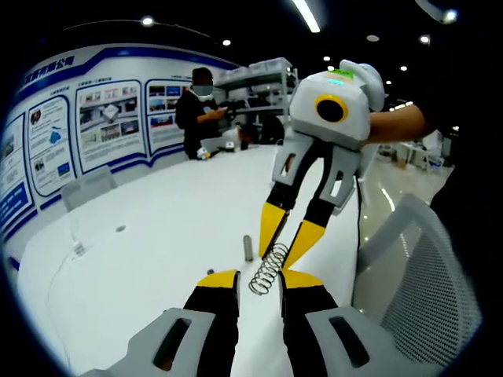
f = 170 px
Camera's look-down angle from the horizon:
22°
